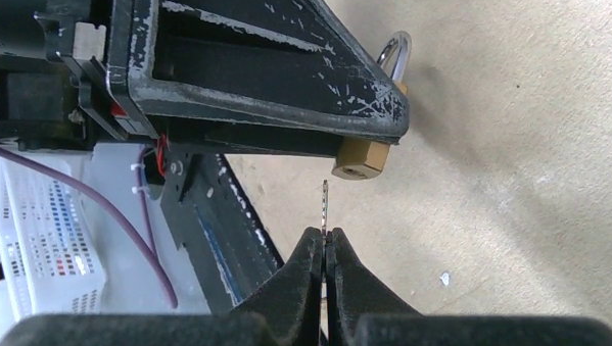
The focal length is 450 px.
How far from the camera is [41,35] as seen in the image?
5.38 inches

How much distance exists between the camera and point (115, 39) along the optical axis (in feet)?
0.357

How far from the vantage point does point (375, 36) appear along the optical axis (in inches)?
8.72

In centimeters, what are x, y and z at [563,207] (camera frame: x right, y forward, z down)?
(8.9, 14.9, 1.2)

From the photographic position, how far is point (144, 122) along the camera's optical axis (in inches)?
5.52

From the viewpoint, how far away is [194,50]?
126 mm

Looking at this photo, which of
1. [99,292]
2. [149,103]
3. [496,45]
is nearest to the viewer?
[149,103]

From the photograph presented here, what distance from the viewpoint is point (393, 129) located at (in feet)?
0.455

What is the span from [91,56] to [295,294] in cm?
7.4

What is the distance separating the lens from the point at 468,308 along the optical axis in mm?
181

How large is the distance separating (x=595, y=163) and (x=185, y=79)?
0.428 ft

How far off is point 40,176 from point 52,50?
0.790 metres

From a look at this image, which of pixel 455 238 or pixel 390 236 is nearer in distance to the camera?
pixel 455 238

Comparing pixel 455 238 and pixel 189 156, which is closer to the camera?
pixel 455 238

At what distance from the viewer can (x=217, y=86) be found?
126 millimetres

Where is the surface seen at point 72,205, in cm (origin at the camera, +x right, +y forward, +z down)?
(-40.0, 77.7, 5.7)

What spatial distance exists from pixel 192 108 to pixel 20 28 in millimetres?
61

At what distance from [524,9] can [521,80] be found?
0.025 meters

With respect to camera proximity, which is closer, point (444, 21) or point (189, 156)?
point (444, 21)

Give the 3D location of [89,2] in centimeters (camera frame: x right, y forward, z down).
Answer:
(-5.2, 11.1, -4.1)

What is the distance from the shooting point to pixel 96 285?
68.2cm

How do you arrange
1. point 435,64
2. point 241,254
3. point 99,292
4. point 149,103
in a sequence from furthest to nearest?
point 99,292
point 241,254
point 435,64
point 149,103

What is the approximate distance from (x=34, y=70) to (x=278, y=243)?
245 millimetres
